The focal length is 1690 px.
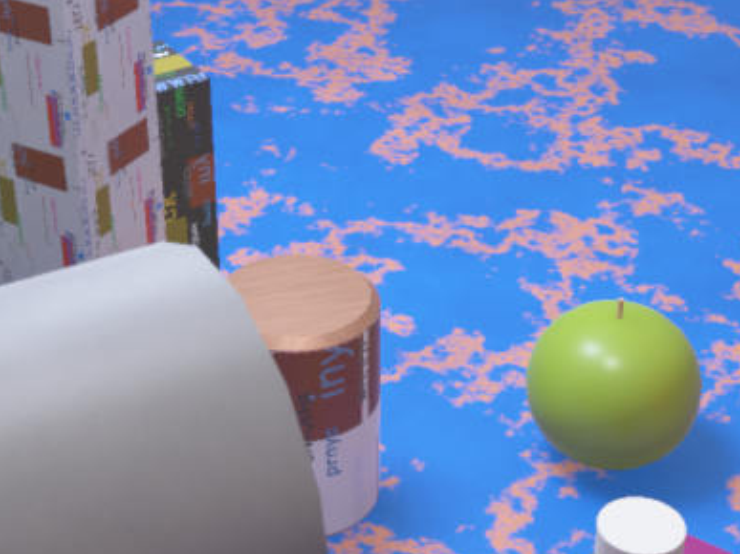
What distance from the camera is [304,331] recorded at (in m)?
0.700

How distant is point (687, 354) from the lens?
77.3 cm

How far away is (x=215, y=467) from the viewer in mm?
326

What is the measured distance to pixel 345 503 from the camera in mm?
747

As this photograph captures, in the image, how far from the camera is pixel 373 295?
72.6 centimetres

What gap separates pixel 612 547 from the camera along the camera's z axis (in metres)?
0.578

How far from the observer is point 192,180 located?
2.459 ft
